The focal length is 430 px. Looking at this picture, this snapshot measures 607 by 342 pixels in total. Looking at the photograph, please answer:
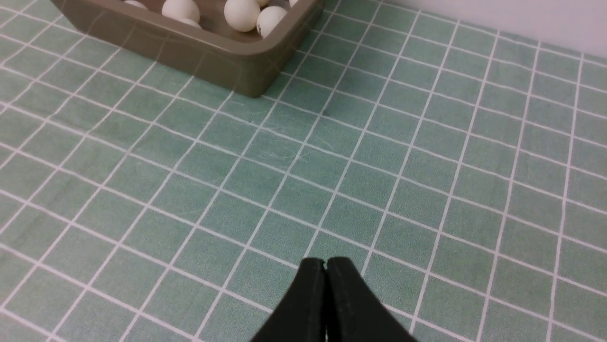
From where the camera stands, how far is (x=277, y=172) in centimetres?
39.0

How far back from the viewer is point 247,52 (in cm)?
34.8

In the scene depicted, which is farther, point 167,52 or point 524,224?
point 167,52

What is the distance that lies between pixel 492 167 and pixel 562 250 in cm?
9.1

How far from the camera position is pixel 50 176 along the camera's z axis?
1.253 ft

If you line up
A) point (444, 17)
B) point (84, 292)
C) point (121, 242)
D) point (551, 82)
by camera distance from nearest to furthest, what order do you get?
point (84, 292) < point (121, 242) < point (551, 82) < point (444, 17)

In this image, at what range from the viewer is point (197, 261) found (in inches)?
13.44

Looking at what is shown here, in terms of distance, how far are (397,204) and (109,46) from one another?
35.6 centimetres

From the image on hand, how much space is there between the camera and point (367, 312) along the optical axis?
0.085 metres

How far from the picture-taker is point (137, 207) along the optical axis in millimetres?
366

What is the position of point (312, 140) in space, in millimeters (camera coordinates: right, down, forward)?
(0, -37, 412)

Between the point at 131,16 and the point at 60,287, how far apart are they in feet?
0.749

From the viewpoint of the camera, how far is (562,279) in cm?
34.1

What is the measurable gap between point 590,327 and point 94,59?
0.523m

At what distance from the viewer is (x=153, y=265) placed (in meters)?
0.339

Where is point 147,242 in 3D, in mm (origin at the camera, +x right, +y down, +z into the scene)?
(-134, 51, 349)

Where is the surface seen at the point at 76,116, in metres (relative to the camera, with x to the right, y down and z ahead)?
(-0.230, -0.061, 0.420)

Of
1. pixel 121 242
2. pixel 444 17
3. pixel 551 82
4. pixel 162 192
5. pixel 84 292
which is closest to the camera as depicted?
pixel 84 292

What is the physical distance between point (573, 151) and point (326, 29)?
0.290 metres

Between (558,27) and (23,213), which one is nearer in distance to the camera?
(23,213)

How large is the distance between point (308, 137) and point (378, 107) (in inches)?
3.19

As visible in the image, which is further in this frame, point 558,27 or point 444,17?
point 444,17

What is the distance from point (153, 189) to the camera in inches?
14.81
